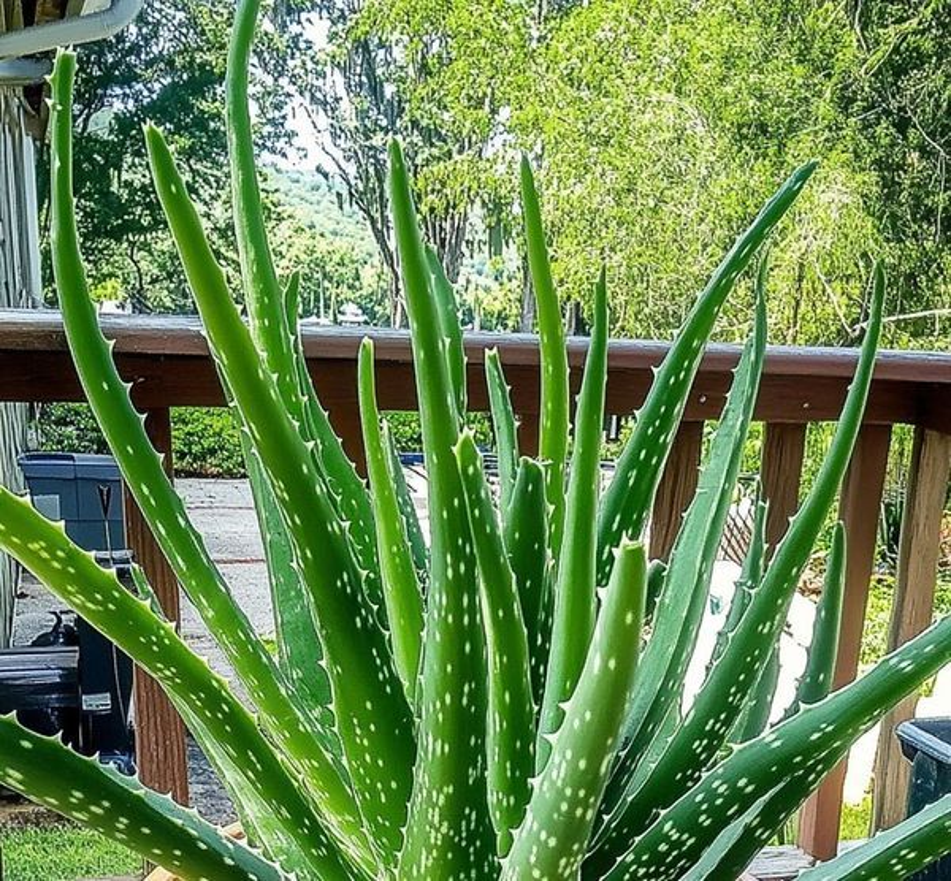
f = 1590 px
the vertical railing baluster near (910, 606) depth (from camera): 278 centimetres.
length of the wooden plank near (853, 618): 76 centimetres.
